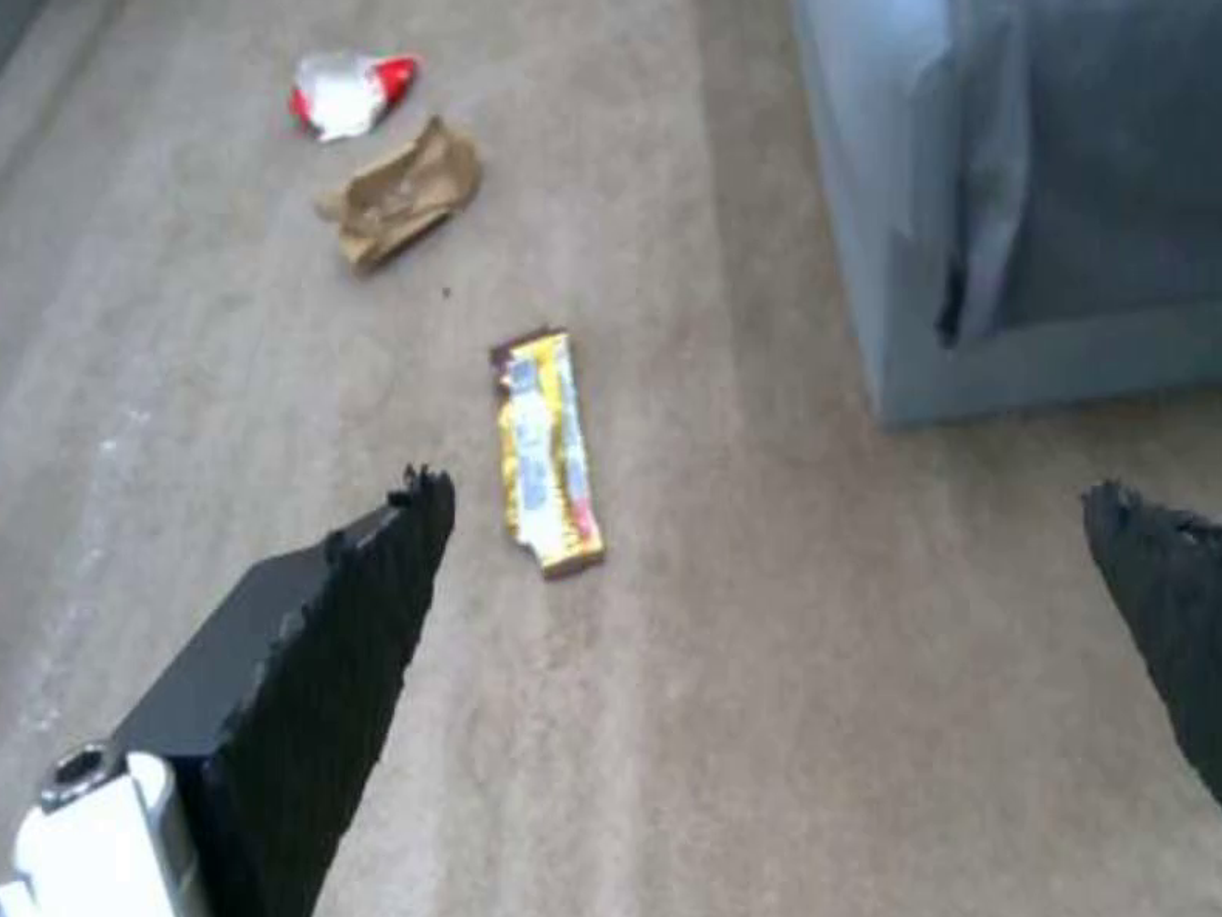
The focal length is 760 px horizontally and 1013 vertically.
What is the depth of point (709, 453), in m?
0.662
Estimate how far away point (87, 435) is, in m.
0.776
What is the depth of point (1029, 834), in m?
0.484
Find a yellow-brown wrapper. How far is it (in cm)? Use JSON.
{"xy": [546, 453], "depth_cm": 67.4}
